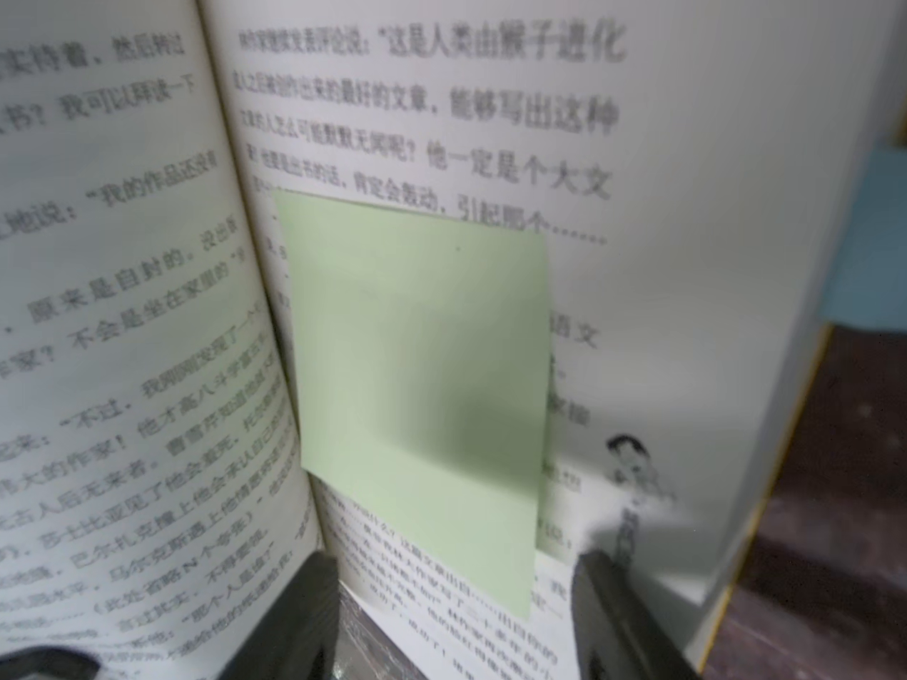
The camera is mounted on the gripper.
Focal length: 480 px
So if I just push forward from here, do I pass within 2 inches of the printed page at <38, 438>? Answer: nope
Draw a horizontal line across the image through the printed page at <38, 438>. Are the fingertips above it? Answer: Nope.
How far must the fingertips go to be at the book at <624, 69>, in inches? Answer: About 3.4 inches from the book at <624, 69>.
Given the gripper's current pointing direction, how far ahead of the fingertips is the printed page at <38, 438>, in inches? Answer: About 0.6 inches, forward only.
